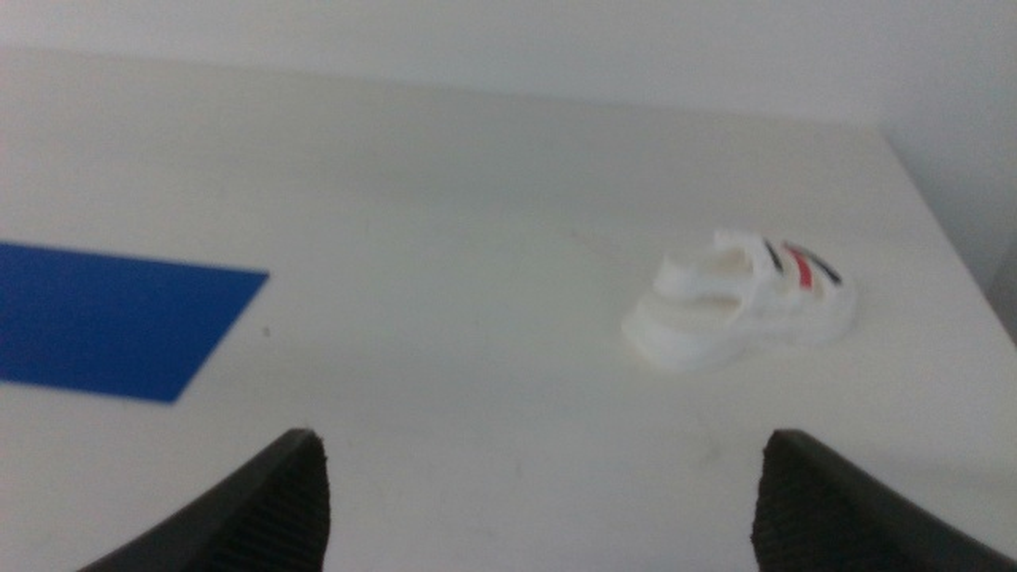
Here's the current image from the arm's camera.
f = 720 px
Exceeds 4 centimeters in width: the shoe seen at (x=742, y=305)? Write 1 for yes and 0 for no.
1
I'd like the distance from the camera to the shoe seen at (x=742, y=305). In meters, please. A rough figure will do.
Roughly 0.34 meters.
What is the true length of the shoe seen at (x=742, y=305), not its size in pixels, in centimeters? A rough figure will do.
Around 11 centimeters, longest side.
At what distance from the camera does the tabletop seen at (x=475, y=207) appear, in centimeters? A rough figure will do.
The depth is 47 centimeters.
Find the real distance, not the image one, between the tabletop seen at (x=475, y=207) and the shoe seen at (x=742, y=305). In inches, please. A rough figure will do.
Around 8 inches, point to point.
